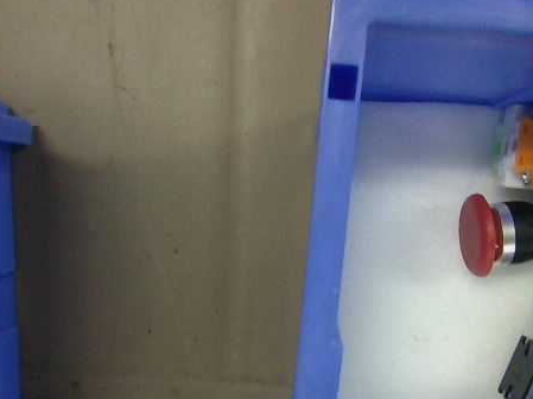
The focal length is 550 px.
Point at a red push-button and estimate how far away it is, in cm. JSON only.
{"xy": [487, 234], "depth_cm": 23.8}
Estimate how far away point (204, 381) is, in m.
0.31
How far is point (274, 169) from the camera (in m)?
0.30
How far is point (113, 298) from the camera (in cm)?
31.0
